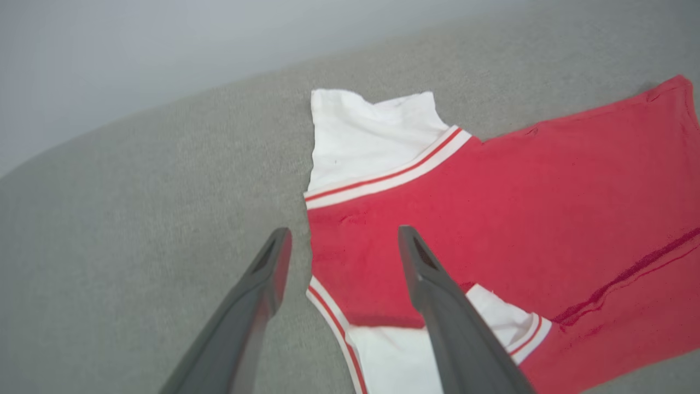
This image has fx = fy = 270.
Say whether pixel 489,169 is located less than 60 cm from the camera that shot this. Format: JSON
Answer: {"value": true}
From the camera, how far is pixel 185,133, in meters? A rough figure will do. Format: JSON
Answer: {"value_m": 0.28}
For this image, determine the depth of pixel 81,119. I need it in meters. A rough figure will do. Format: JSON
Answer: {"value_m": 0.40}
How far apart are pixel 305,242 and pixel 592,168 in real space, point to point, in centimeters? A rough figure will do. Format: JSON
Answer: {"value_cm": 28}
